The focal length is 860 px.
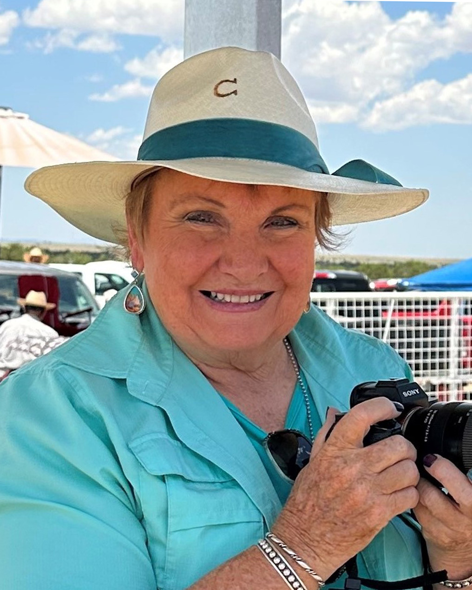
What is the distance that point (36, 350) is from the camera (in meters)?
5.14

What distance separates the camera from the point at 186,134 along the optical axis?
5.23 ft

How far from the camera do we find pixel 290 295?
66.7 inches

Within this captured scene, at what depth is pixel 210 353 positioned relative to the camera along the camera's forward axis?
168cm

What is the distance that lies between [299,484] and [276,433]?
0.20 m

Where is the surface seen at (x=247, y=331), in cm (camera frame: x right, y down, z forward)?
(2, 7, 166)

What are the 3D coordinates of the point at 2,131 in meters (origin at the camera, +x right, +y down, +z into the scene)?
(-1.70, -1.19, 6.24)

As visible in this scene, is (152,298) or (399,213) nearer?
(152,298)

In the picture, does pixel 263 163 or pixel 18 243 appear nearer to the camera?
pixel 263 163

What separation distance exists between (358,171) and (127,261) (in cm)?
54

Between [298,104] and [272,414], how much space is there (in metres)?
0.63

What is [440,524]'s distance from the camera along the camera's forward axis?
1486 mm

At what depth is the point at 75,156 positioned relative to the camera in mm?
6008

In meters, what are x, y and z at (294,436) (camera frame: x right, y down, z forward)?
(0.11, 0.27, 1.62)

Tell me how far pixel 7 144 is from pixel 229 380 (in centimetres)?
484

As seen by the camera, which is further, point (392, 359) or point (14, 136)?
point (14, 136)

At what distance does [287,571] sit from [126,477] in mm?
304

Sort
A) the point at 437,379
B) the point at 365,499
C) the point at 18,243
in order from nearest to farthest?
the point at 365,499, the point at 437,379, the point at 18,243

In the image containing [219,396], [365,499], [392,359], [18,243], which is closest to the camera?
[365,499]

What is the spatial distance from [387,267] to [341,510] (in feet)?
107

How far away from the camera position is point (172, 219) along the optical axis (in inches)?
63.9

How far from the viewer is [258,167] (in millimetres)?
1560

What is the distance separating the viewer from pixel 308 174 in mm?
1603
